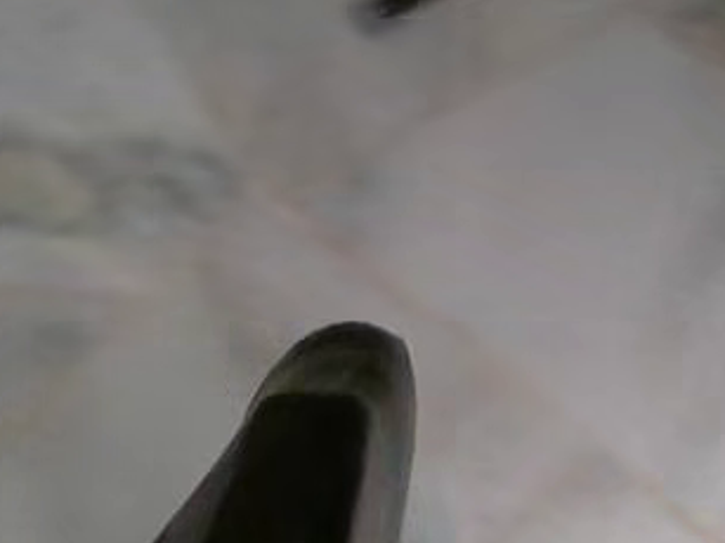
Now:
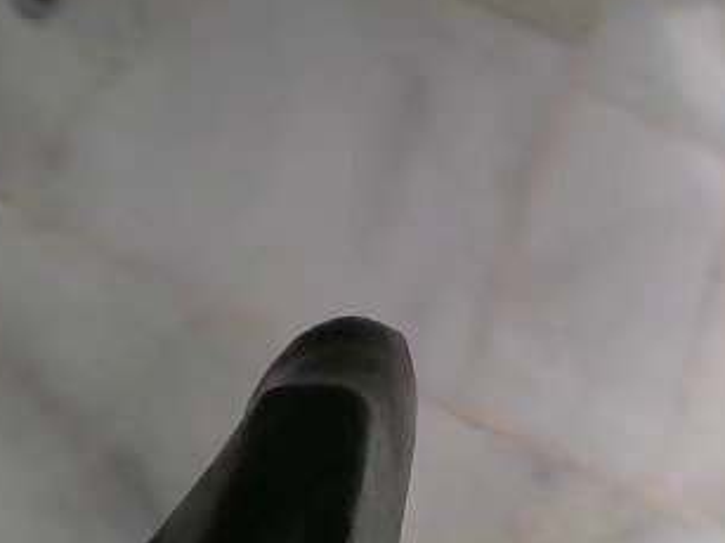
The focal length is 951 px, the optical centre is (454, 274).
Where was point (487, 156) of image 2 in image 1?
out of view
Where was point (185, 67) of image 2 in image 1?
[500, 121]
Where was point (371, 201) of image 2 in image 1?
[673, 311]
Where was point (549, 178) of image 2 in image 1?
out of view
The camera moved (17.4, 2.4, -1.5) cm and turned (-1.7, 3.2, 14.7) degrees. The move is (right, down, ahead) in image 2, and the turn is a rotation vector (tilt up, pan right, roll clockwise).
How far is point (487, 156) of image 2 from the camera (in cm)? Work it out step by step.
Match in image 1: out of view, so can't triangulate
Depth by eye: about 69.2 cm
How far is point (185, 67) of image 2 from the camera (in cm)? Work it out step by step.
Match in image 1: (500, 121)
Lens distortion: small
Corrected for the turn = (500, 121) rotated by (1.7, -3.2, -14.7) degrees = (403, 92)
Disparity in x = 403 - 185 = 218 px
Pixels from centre = 403 - 454 = -51 px
Depth = (focal length * move right - pixels from centre * move ahead) / disparity = (951 * 17.4 - (-51) * (-1.5)) / 218 = (16547.4 - 76.5) / 218 = 16470.9 / 218 = 75.6 cm
